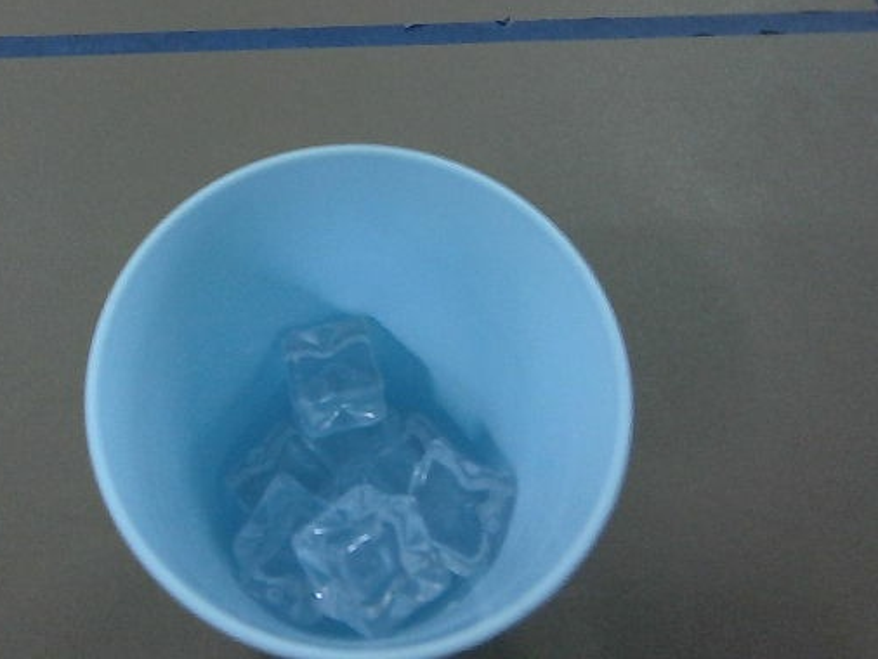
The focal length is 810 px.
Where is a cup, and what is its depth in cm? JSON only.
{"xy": [403, 238], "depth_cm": 14.8}
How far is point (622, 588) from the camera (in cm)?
17.9
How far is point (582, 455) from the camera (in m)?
0.124
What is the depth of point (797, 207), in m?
0.232
